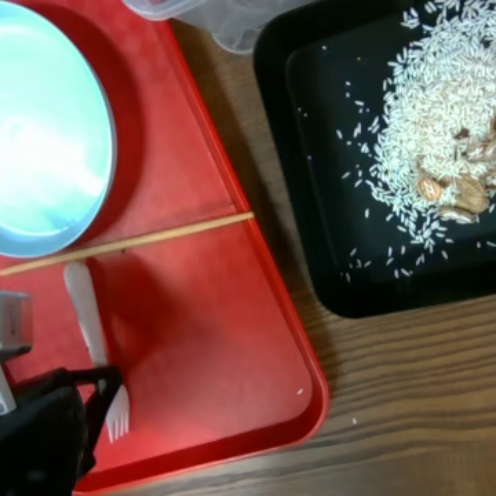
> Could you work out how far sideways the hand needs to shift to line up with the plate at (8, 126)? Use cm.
Left 22.6 centimeters
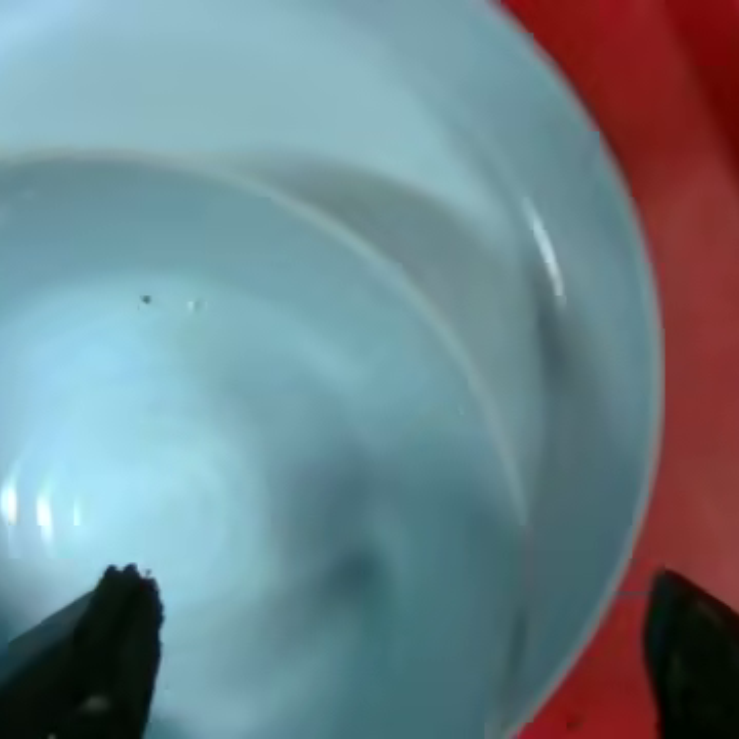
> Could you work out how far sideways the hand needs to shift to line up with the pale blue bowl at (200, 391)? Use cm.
Left 4.2 centimeters
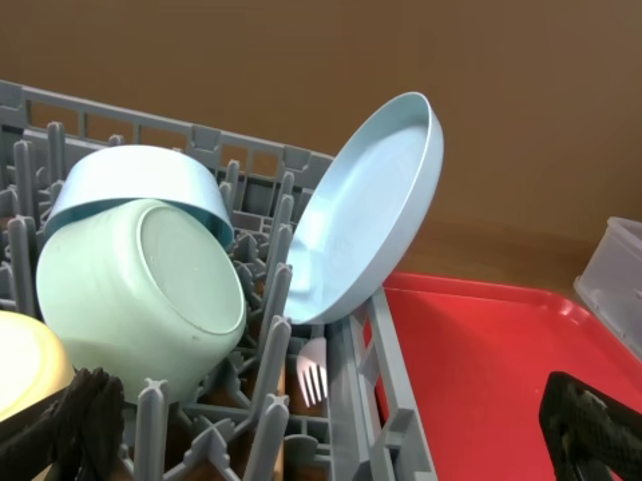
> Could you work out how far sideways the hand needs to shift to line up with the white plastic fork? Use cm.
Left 1.2 centimeters
